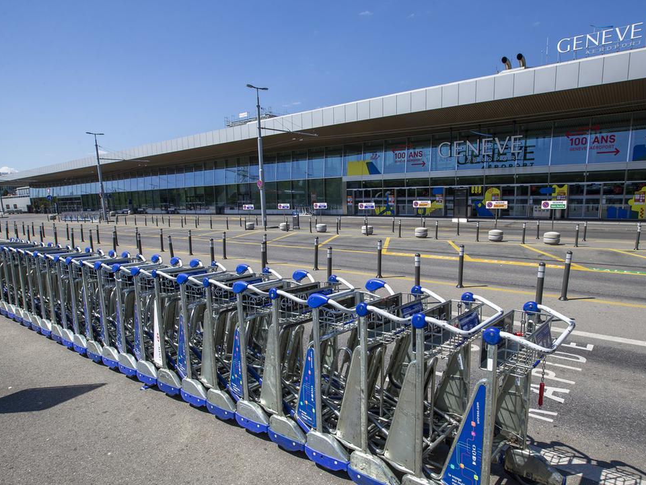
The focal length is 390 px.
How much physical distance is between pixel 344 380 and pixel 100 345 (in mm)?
3630

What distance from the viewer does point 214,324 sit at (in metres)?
4.12

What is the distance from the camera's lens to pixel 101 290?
5160 mm

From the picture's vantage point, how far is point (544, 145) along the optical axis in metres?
30.0

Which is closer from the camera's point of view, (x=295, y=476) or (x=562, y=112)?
(x=295, y=476)

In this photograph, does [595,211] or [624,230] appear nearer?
[624,230]

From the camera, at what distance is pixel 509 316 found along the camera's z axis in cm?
318

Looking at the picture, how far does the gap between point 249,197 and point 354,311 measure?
4871cm

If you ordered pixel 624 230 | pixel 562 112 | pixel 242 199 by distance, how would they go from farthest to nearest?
pixel 242 199, pixel 562 112, pixel 624 230

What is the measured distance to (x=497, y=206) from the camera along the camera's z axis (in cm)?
2401

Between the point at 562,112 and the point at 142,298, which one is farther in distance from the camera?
the point at 562,112

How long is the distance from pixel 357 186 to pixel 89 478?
1494 inches

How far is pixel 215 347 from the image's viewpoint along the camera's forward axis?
4.17 meters

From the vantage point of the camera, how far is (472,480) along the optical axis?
2578mm

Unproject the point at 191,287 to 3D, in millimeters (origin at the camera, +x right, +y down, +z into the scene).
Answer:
(-1507, 522, 4549)

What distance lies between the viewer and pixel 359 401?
10.1 ft

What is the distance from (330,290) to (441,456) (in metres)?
1.77

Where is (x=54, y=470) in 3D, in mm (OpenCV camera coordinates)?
(-2262, 1926, 3402)

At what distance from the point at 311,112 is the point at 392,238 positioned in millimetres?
18529

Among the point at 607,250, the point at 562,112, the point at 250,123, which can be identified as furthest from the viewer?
the point at 250,123

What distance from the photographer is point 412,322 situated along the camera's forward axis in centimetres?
260

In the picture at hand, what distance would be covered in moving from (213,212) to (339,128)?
26.5 m

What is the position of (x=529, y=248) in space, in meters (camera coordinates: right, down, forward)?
(8.88, 0.28, 16.36)
